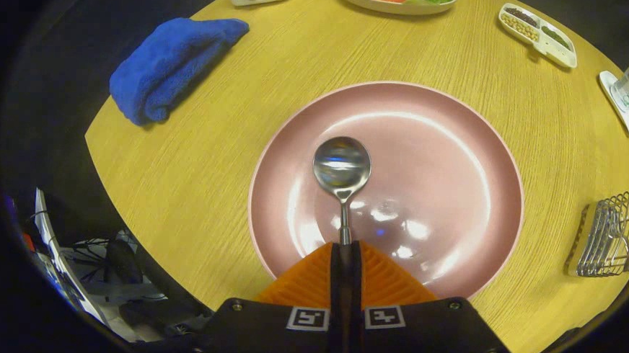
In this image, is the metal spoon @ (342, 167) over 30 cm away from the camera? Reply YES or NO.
NO

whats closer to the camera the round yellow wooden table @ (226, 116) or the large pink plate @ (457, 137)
The large pink plate

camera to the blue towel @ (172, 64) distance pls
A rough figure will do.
20 cm

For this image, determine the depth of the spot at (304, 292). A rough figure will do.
9 cm

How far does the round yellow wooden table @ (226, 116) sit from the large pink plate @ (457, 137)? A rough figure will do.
22 cm

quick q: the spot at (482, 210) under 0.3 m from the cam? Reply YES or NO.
YES

